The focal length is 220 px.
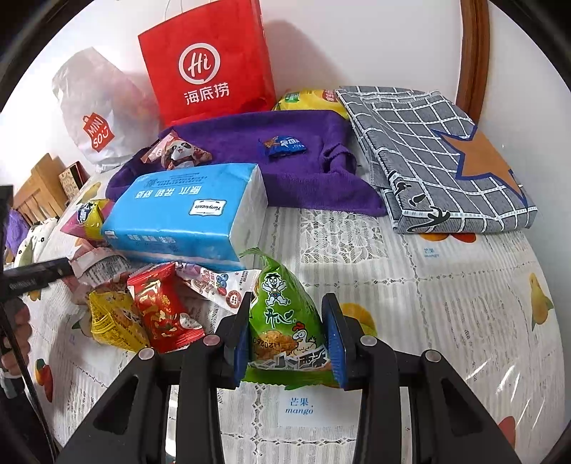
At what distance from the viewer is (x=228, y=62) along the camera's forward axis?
26.5 cm

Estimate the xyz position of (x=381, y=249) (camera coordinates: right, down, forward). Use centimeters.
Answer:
(8.2, 0.6, 18.5)

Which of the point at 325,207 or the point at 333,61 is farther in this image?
the point at 333,61

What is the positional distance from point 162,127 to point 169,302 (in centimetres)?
43.3

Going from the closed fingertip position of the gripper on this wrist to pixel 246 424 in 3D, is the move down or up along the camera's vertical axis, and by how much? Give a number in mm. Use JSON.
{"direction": "down", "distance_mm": 81}

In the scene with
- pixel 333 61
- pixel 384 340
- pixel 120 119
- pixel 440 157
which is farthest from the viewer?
pixel 333 61

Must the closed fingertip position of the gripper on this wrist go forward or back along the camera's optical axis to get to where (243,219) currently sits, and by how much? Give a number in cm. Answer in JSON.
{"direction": "forward", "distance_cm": 3.0}

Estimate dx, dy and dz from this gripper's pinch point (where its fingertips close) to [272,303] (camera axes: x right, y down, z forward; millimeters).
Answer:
(-8, -12, -42)

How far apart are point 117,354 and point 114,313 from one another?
0.191 ft

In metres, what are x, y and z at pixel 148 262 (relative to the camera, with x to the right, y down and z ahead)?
(-0.146, 0.020, 0.192)

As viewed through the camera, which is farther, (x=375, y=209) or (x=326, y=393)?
(x=375, y=209)

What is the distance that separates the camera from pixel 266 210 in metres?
0.23

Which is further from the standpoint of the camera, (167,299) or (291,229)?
(291,229)

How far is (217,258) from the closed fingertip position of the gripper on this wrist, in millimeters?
69

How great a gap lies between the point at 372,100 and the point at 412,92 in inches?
4.06

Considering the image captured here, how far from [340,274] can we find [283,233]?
66mm

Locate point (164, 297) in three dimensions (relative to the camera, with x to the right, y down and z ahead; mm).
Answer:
(-93, 40, 140)

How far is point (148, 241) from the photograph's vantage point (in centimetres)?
15.6

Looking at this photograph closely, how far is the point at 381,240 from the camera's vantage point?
0.19 meters

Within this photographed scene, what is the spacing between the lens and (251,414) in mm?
109

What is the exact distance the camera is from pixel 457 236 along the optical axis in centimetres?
18.4

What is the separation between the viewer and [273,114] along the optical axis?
0.33 metres

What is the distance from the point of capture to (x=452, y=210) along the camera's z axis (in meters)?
0.17

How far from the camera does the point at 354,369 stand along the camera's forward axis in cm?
6.5

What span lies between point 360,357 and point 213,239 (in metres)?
0.11

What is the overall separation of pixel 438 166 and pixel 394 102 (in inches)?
7.27

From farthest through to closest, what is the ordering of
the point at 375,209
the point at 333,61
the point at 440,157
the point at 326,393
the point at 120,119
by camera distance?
the point at 333,61, the point at 120,119, the point at 440,157, the point at 375,209, the point at 326,393
